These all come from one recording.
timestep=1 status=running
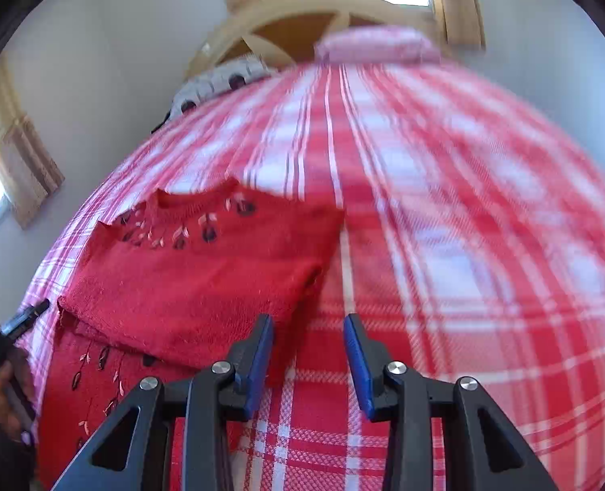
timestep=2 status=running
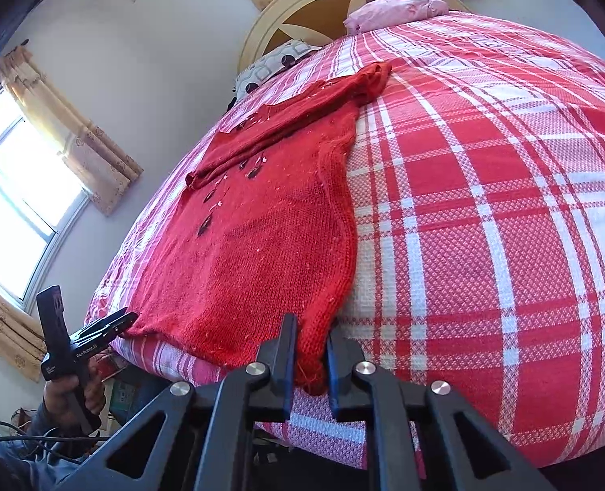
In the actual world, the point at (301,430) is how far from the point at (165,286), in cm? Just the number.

22.6

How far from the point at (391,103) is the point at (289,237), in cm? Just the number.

18.4

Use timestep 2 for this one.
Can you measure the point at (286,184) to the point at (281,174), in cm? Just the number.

2.9

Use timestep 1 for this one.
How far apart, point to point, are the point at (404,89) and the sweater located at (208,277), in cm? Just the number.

62.0

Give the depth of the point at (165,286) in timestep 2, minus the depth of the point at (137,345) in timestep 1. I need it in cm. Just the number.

8.9

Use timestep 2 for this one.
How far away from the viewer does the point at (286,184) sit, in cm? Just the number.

20.6

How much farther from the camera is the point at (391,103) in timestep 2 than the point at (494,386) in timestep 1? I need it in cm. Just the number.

11.9

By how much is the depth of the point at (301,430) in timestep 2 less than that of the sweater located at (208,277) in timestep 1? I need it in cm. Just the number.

10.0

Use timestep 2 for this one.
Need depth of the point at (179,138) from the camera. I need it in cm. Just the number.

177.9

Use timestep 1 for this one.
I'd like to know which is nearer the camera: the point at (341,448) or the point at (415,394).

point at (415,394)

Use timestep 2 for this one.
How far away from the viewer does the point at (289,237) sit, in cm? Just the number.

16.0

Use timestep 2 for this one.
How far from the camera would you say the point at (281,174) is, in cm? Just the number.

22.9

